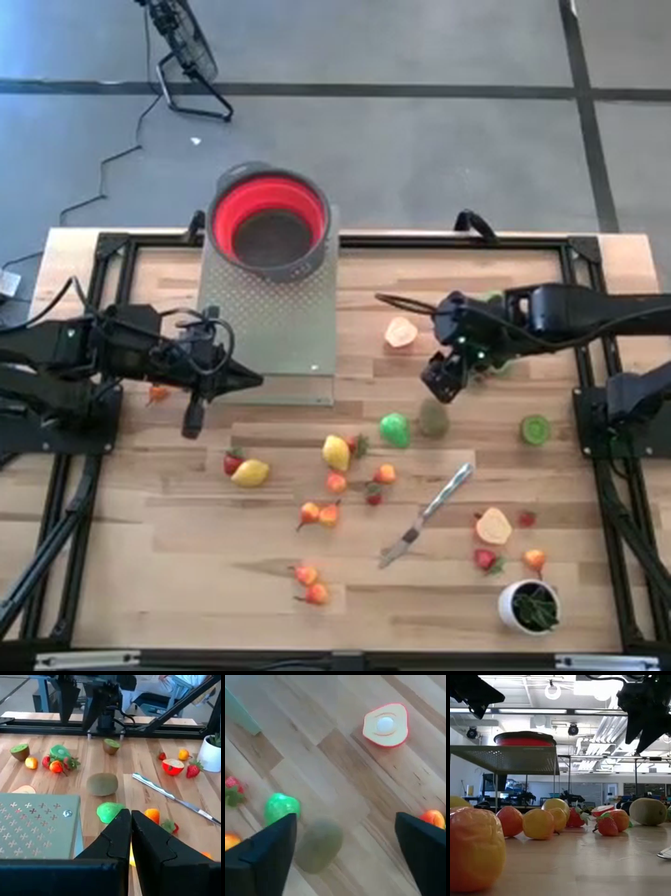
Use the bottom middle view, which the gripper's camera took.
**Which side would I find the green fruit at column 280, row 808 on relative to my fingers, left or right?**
left

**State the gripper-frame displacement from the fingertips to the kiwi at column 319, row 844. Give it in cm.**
left by 2.4 centimeters, then down by 8.6 centimeters, then forward by 9.3 centimeters

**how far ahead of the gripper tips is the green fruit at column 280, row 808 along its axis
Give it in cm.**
13.3 centimeters

